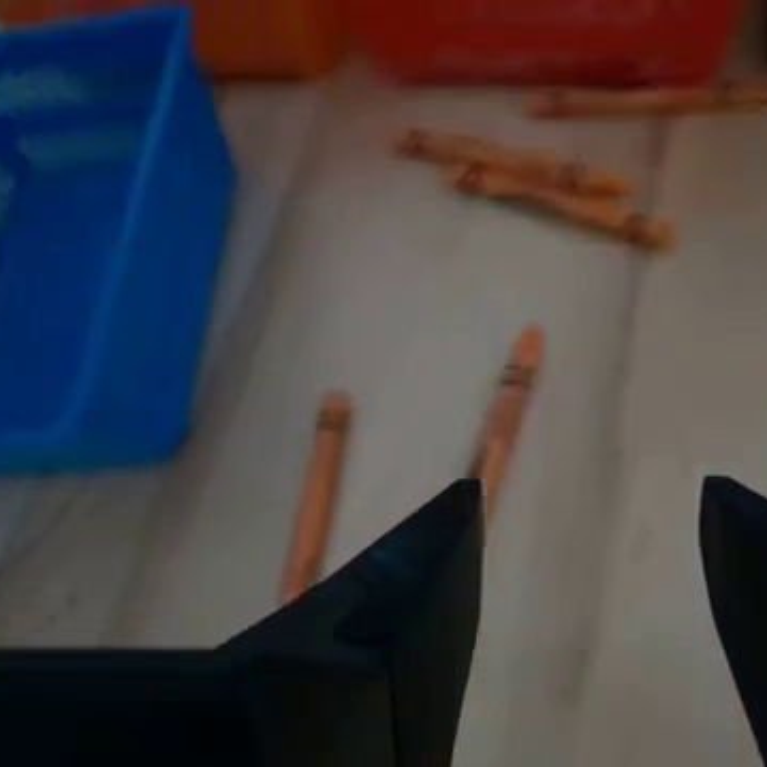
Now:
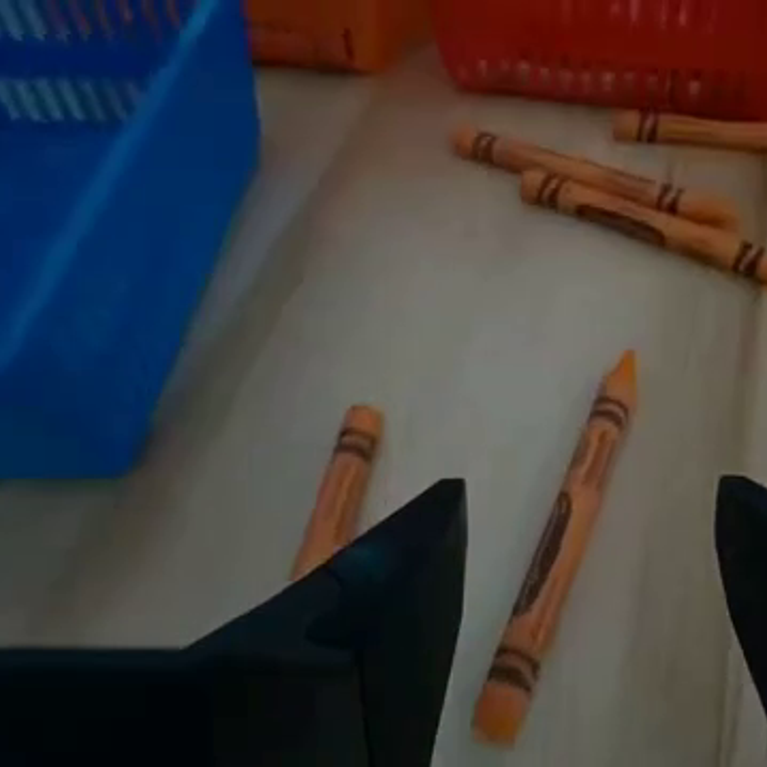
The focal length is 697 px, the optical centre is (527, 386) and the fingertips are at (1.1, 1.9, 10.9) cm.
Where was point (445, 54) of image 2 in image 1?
[377, 60]
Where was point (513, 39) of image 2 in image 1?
[433, 40]
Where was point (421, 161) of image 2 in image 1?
[367, 162]
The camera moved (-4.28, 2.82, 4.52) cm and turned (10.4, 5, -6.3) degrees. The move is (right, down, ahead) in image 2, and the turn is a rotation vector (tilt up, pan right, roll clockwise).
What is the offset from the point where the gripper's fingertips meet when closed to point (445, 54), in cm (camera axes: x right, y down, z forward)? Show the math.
In image 1: (377, 60)
Lens distortion: small
Corrected for the turn = (377, 60) rotated by (-10.4, -5, 6.3) degrees = (353, 182)
Parallax in y = 182 - 54 = 128 px
Pixels from centre = 182 - 386 = -204 px
Depth = (focal length * move down - pixels from centre * move ahead) / parallax = (697 * 2.82 - (-204) * 4.52) / 128 = (1965.54 - (-922.08)) / 128 = 2887.62 / 128 = 22.6 cm
Right of the camera = (x - centre x) * depth / focal length = (445 - 527) * 22.6 / 697 = -2.7 cm
Down from the camera = (y - centre y) * depth / focal length = (54 - 386) * 22.6 / 697 = -10.8 cm
Offset = (right, down, depth) - fingertips = (-2.7, -10.8, 22.6) - (1.1, 1.9, 10.9) = (-3.8, -12.7, 11.7) cm
Between the fingers? no
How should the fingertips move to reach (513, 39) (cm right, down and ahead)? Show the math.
In image 1: (433, 40)
Lens distortion: small
Corrected for the turn = (433, 40) rotated by (-10.4, -5, 6.3) degrees = (409, 172)
Parallax in y = 172 - 39 = 133 px
Pixels from centre = 172 - 386 = -214 px
Depth = (focal length * move down - pixels from centre * move ahead) / parallax = (697 * 2.82 - (-214) * 4.52) / 133 = (1965.54 - (-967.28)) / 133 = 2932.82 / 133 = 22.1 cm
Right of the camera = (x - centre x) * depth / focal length = (513 - 527) * 22.1 / 697 = -0.4 cm
Down from the camera = (y - centre y) * depth / focal length = (39 - 386) * 22.1 / 697 = -11.0 cm
Offset = (right, down, depth) - fingertips = (-0.4, -11.0, 22.1) - (1.1, 1.9, 10.9) = (-1.5, -12.9, 11.2) cm
Between the fingers? no
